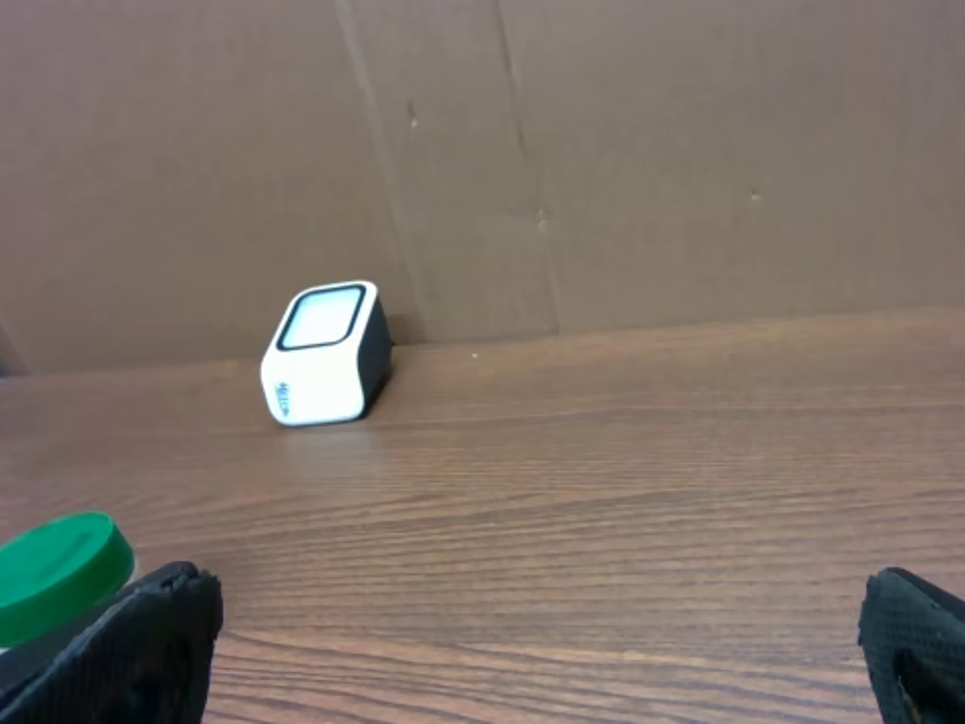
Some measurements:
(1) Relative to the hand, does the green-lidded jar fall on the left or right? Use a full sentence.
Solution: Measured against the claw, the green-lidded jar lies left.
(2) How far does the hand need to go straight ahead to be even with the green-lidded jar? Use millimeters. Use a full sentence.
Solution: Only counting the approach direction, the green-lidded jar is forward of the fingertip plane by 156 mm.
